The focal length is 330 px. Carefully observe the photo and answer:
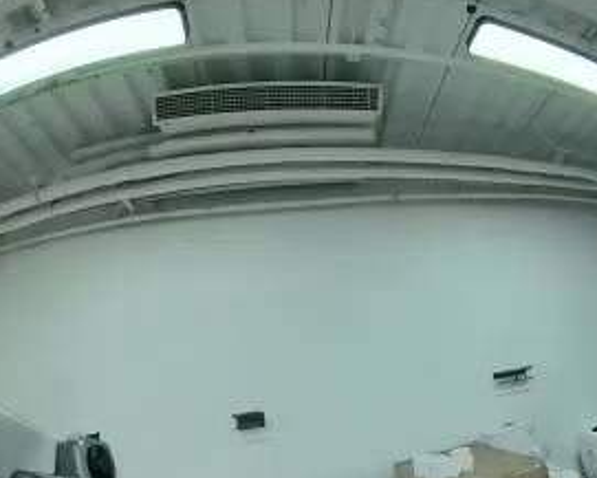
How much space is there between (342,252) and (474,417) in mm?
1472

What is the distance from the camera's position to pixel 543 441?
5.174 feet

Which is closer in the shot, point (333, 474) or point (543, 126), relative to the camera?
point (333, 474)

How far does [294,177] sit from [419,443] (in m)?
1.892

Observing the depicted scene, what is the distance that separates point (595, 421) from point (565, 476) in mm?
1020

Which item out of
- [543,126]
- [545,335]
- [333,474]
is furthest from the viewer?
[543,126]

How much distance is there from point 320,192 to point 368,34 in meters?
1.117

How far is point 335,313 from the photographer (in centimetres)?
218.2

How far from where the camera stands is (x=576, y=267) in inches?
85.95

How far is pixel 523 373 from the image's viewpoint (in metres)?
1.803

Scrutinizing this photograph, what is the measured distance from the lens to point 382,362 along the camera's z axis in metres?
1.998

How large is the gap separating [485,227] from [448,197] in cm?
40.7

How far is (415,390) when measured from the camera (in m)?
1.886

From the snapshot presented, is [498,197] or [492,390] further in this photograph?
[498,197]

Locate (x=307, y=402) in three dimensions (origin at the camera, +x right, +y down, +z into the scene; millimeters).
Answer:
(2, 975, 1943)

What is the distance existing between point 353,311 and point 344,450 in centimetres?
89.3

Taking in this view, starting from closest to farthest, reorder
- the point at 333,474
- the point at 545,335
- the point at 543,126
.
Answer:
1. the point at 333,474
2. the point at 545,335
3. the point at 543,126

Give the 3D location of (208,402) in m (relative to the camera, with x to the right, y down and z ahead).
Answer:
(-0.610, 0.949, 2.013)

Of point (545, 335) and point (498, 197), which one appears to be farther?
point (498, 197)

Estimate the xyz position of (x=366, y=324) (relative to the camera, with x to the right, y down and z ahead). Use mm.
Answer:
(423, 552, 2125)

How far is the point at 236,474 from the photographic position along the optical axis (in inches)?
70.58

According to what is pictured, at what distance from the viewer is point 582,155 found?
7.305 feet

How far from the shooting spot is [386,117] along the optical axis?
2.335 metres
